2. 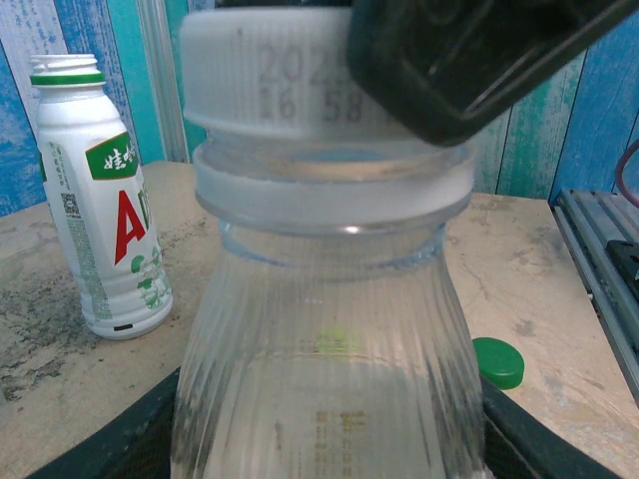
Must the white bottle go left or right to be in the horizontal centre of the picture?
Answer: Right.
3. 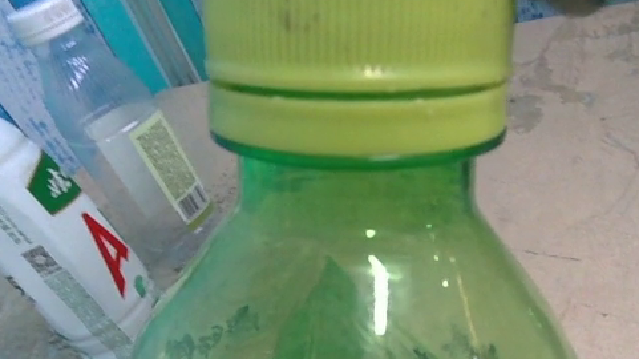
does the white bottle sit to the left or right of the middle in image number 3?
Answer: Left.
